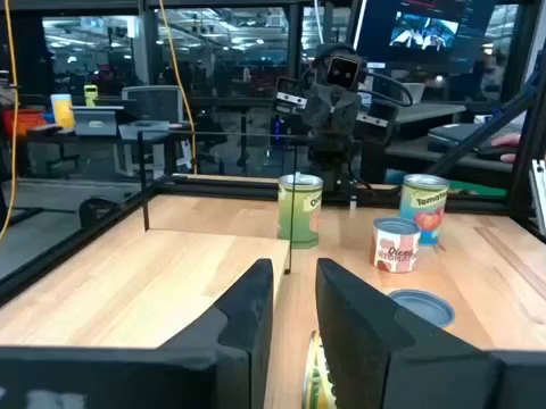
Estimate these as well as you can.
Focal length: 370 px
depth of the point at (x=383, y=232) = 489 mm.
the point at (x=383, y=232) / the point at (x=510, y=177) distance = 397 mm.
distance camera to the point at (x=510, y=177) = 722 mm.
